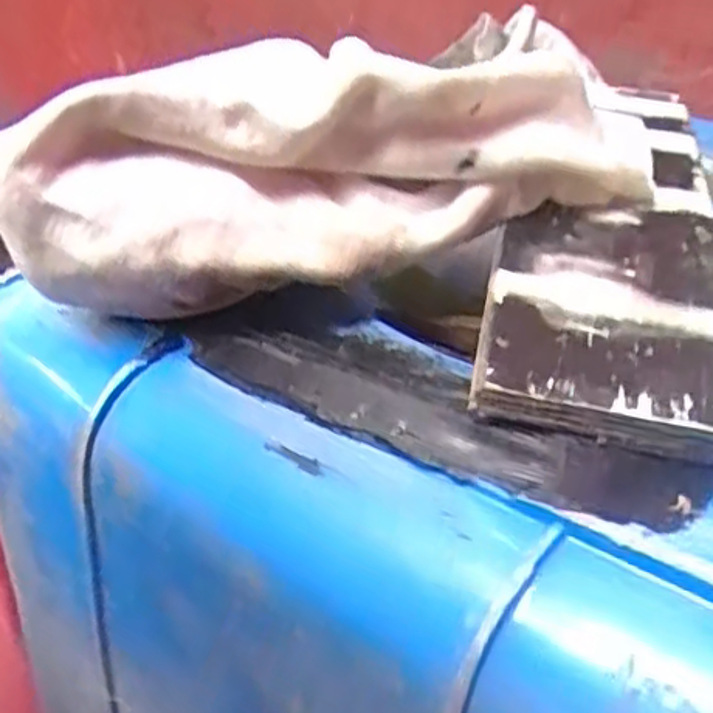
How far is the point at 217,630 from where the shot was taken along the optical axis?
0.694 feet

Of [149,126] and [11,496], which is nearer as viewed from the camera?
[149,126]

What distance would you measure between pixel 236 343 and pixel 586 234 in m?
0.104

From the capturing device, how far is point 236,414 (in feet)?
0.702

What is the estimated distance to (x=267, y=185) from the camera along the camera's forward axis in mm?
241

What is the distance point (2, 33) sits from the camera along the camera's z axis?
112.7cm

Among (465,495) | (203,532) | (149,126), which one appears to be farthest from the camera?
(149,126)

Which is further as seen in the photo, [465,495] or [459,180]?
[459,180]

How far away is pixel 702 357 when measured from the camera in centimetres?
20.2

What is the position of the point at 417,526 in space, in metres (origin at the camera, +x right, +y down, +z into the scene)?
(0.013, 0.035, 0.180)

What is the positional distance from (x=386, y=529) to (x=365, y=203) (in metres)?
0.100

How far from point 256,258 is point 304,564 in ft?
0.263

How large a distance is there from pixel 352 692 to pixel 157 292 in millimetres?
112

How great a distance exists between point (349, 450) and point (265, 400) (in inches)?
1.14

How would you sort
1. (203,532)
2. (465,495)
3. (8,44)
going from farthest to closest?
1. (8,44)
2. (203,532)
3. (465,495)

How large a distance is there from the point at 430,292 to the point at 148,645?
0.129 metres

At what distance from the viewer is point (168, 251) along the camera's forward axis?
223 millimetres

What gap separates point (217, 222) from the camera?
224mm

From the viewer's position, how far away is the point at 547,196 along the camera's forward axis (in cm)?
25.4

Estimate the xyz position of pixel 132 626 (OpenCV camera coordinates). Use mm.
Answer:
(-63, 76, 245)

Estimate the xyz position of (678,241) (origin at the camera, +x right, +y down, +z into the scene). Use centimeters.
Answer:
(9.5, -3.4, 25.8)

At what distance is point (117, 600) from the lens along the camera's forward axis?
9.73 inches

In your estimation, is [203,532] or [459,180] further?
[459,180]
